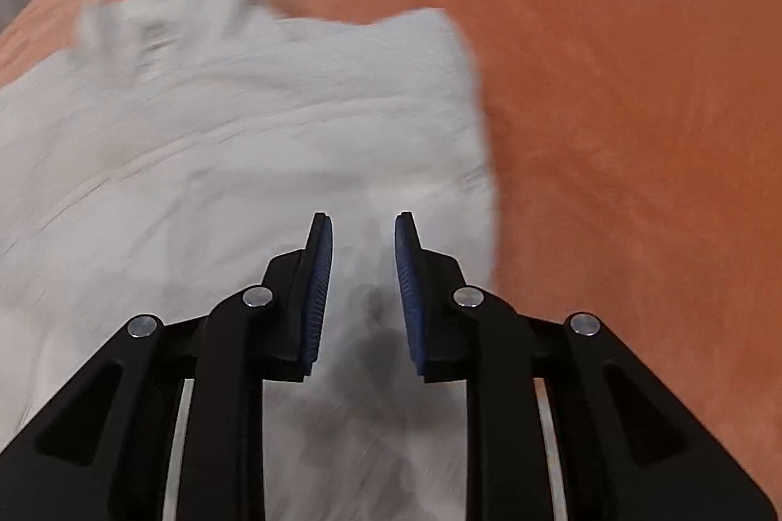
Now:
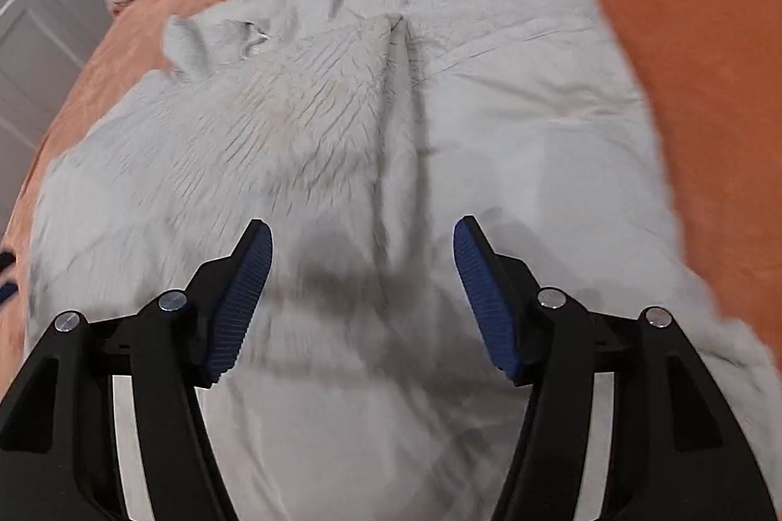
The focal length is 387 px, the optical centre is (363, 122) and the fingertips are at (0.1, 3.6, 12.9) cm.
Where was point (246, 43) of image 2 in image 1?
[147, 46]
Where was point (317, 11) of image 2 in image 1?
[217, 29]
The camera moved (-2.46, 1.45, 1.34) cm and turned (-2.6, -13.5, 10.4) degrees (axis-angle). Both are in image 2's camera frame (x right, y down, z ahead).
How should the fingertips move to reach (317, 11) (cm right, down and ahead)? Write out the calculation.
Match in image 1: (217, 29)
Lens distortion: small
Corrected for the turn = (217, 29) rotated by (2.6, 13.5, -10.4) degrees = (298, 35)
Disparity in y = 35 - 11 = 24 px
Pixels from centre = 35 - 122 = -87 px
Depth = (focal length · move down - pixels from centre · move ahead) / disparity = (387 · 1.45 - (-87) · 1.34) / 24 = (561.15 - (-116.58)) / 24 = 677.73 / 24 = 28.2 cm
Right of the camera ≈ -3.5 cm
Down from the camera ≈ -8.4 cm
Offset = (right, down, depth) - fingertips = (-3.5, -8.4, 28.2) - (0.1, 3.6, 12.9) = (-3.6, -12.0, 15.3) cm
Between the fingers? no
